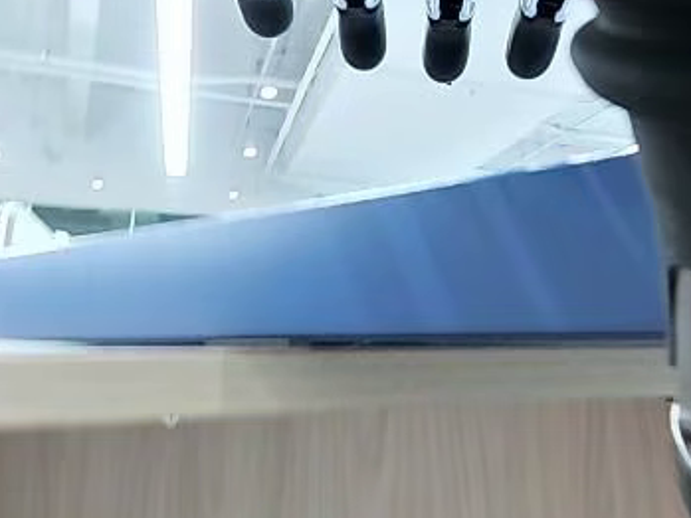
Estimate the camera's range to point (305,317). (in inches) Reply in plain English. The camera sees point (305,317) at a depth of 6.1 in.
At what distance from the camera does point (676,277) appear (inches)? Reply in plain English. In camera coordinates, point (676,277) has a depth of 2.6 in.
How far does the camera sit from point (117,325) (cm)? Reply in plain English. The camera sees point (117,325) at a depth of 20.1 cm.
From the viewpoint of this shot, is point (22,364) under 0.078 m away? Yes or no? no
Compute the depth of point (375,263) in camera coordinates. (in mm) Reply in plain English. Seen from the camera, point (375,263) lies at a depth of 144 mm.
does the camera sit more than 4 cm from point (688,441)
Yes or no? yes
